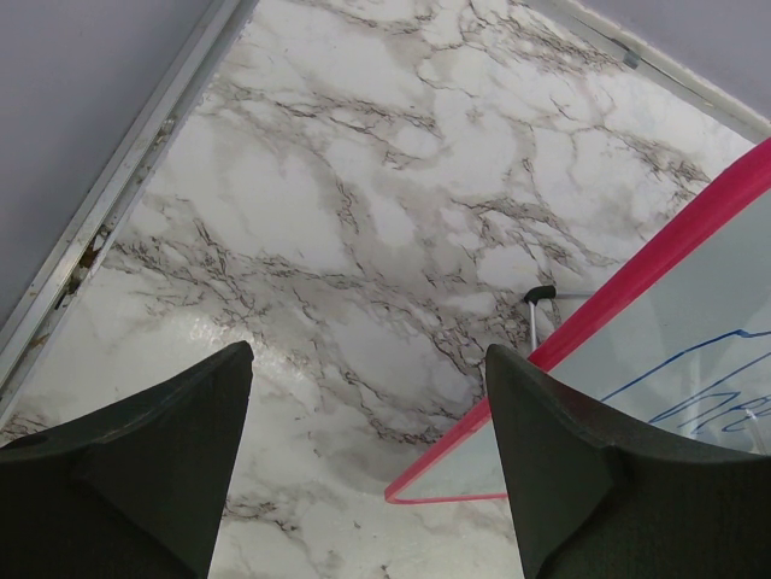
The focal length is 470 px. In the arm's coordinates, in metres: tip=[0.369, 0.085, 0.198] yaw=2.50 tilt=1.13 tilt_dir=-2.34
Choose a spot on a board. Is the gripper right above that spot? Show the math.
Board: pixel (667, 344)
Where the gripper would land: (304, 384)
Offset right in the picture: about 0.081 m
Offset up in the picture: about 0.002 m
Picture right, in the arm's axes = (cos(yaw), sin(yaw)) = (cos(2.50), sin(2.50)) = (-0.801, 0.598)
Picture up, in the arm's axes = (-sin(yaw), cos(yaw)) = (-0.598, -0.801)
Move = offset right * picture right + offset up * picture up = 0.081 * (-0.801, 0.598) + 0.002 * (-0.598, -0.801) = (-0.066, 0.047) m
Target = tip + move = (0.369, 0.085) + (-0.066, 0.047) = (0.303, 0.132) m
Distance to move = sqrt((-0.066)^2 + 0.047^2) = 0.081 m
Lined up (within 0.02 m)? 0.081 >= 0.02, so no
